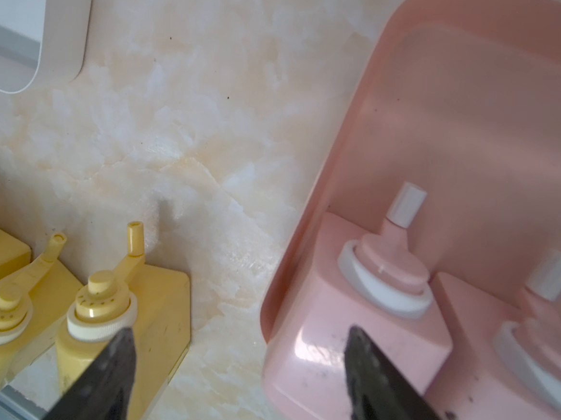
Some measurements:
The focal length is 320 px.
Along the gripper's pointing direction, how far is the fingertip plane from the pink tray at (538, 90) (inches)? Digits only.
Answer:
3.4
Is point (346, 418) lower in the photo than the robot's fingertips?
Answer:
yes
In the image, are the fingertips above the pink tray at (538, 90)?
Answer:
no
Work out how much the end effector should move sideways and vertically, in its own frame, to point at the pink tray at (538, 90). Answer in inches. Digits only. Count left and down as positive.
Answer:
(-5.4, -2.0)
